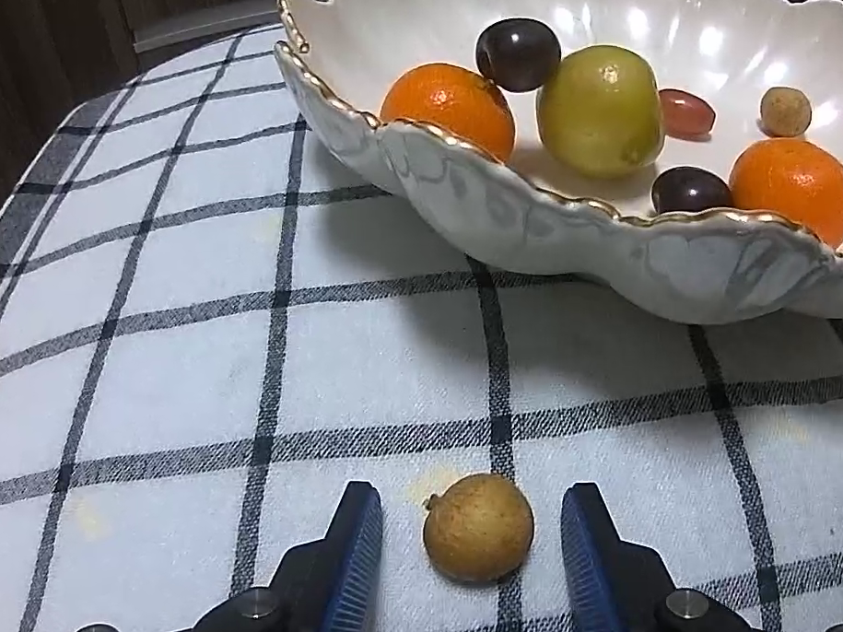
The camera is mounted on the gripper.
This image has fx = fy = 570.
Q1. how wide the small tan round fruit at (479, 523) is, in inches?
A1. Something like 0.9 inches.

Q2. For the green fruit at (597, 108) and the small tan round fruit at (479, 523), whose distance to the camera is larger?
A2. The green fruit, by depth.

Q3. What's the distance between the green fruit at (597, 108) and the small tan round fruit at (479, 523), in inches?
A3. 5.2 inches

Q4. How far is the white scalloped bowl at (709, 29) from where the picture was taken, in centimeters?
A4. Roughly 25.7 centimeters from the viewpoint.

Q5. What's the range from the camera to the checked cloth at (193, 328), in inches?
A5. 6.2 inches.

